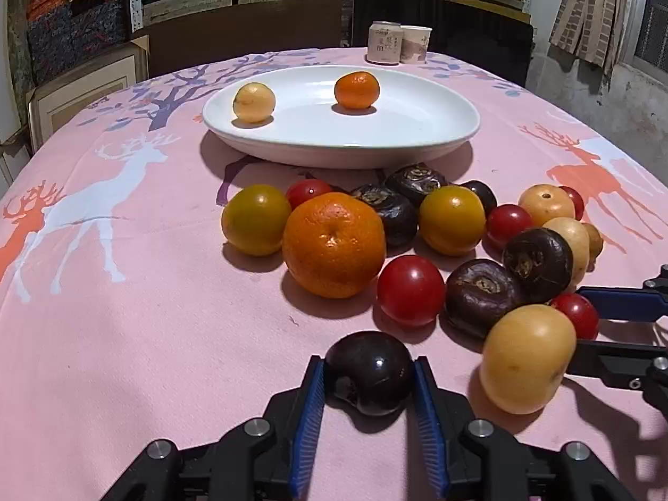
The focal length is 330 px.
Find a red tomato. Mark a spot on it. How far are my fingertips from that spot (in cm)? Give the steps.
Where the fingertips would meet: pixel (366, 372), depth ≈ 13.1 cm
Red tomato: pixel (412, 290), depth ≈ 13.3 cm
Ahead = object depth - fingertip depth = 13.3 - 13.1 = 0.2 cm
Right of the fingertips ≈ 1.9 cm
Down from the fingertips ≈ -3.3 cm
Straight-line distance = √(ahead² + right² + down²) = √(0.2² + 1.9² + (-3.3)²) = 3.8 cm
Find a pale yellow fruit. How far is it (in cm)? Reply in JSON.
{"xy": [527, 352], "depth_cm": 10.1}
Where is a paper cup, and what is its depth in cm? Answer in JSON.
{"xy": [415, 38], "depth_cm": 50.7}
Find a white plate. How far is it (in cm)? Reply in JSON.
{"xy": [420, 119], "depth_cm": 30.5}
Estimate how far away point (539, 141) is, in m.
0.33
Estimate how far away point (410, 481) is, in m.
0.10
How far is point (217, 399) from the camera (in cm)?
11.5
